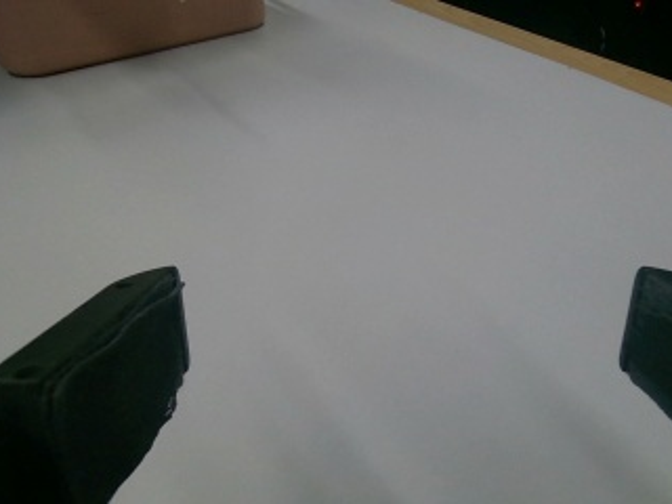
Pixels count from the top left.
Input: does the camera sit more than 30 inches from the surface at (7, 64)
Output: no
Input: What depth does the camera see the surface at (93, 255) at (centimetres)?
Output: Roughly 23.2 centimetres from the viewpoint.
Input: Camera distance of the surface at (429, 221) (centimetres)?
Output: The depth is 24.0 centimetres.
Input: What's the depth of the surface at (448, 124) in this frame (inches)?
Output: Around 12.5 inches.
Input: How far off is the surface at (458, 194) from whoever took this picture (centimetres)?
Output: 25.6 centimetres from the camera.
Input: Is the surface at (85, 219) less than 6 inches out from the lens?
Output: no
